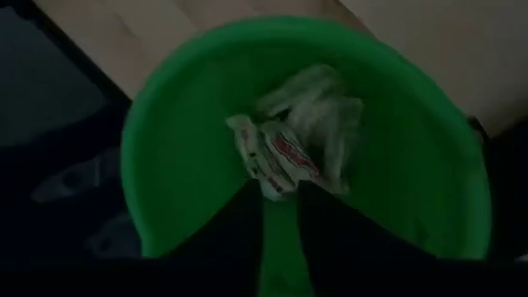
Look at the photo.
Input: tool tip to the green bucket at <171, 154>, distance please
No need to be exact. Tell me briefly.
Output: 0.09 m.
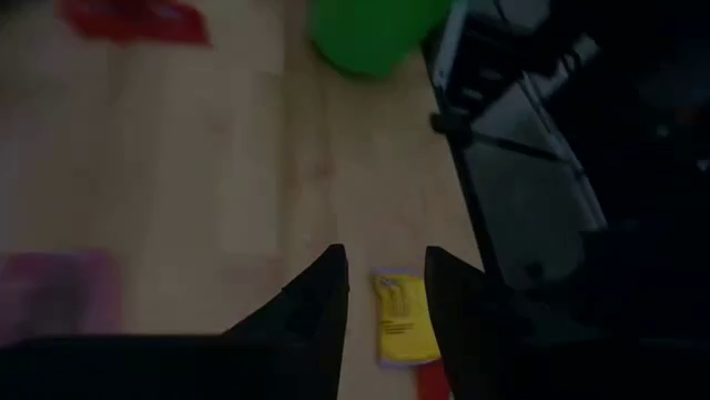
Input: tool tip to the yellow candy, distance please
No need to be exact. Tell me briefly.
Output: 0.17 m.
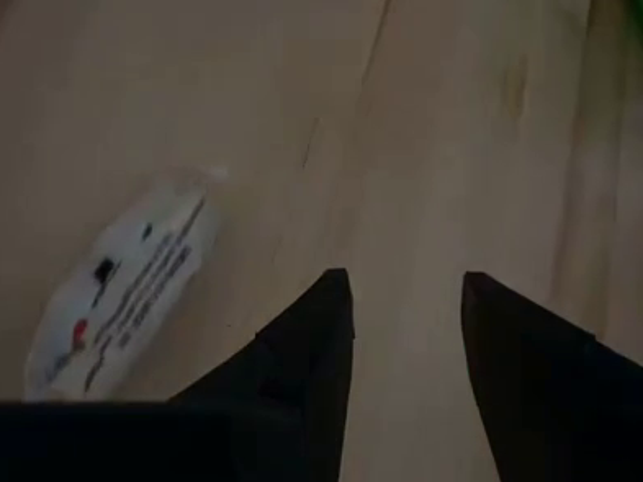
Input: tool tip to the white wrapped sweet, distance please
No need to be exact. Tell me briefly.
Output: 0.09 m.
